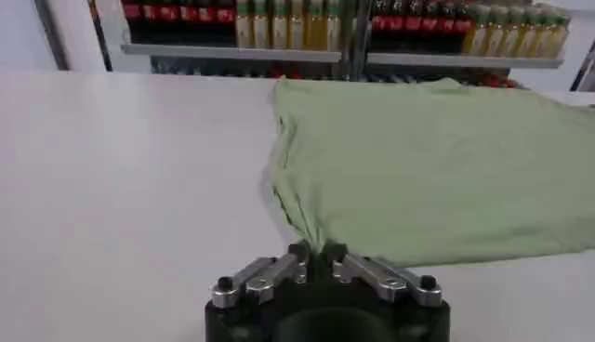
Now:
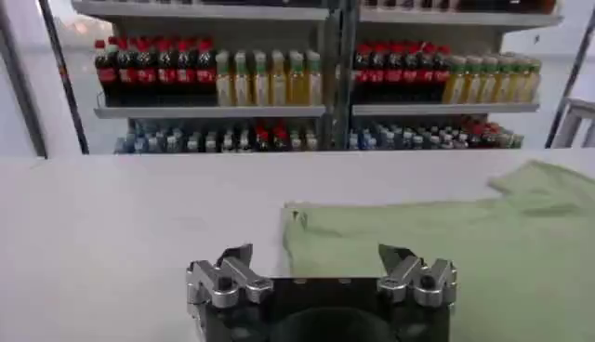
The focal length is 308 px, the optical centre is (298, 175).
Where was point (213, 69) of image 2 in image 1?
[233, 8]
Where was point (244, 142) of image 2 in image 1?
hidden
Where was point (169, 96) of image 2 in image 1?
[191, 35]
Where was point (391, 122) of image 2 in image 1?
[407, 73]
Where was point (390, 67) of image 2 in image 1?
[410, 14]
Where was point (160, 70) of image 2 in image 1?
[182, 7]
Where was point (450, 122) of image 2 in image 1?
[467, 77]
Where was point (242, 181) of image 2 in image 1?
[255, 98]
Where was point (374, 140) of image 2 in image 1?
hidden
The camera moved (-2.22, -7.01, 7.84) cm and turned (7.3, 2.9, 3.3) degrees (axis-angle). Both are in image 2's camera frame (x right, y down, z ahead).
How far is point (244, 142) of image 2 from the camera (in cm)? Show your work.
Same point in image 1: hidden, so can't triangulate
Depth ~ 130.0 cm
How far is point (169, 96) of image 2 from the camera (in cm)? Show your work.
Same point in image 1: (191, 35)
Lens distortion: small
With the camera's turn undone = (191, 35) rotated by (-7.3, -2.9, -3.3) degrees = (172, 84)
Parallax in y = 84 - 96 = -12 px
Pixels from centre = 84 - 175 = -91 px
Depth = (focal length * move down - pixels from centre * move ahead) / parallax = (308 * (-7.01) - (-91) * 7.84) / (-12) = (-2159.08 - (-713.44)) / (-12) = -1445.64 / (-12) = 120.5 cm
